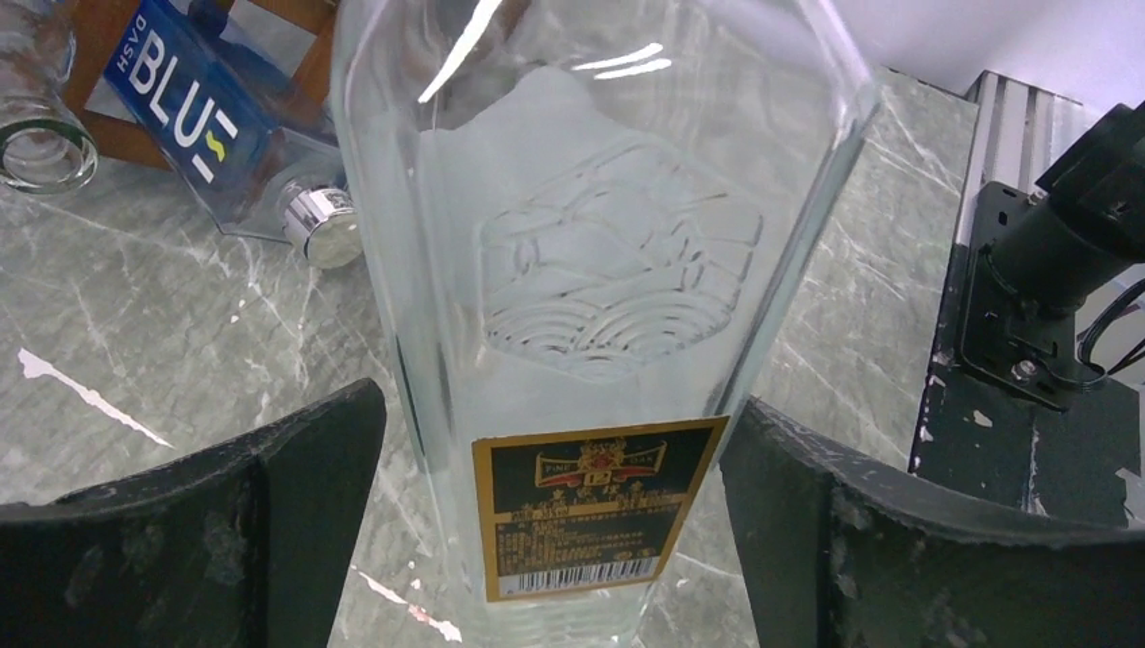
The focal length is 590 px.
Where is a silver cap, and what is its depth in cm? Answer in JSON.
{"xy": [320, 215], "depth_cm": 25.8}
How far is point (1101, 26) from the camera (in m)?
0.511
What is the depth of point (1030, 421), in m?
0.342
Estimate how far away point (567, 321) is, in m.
0.089
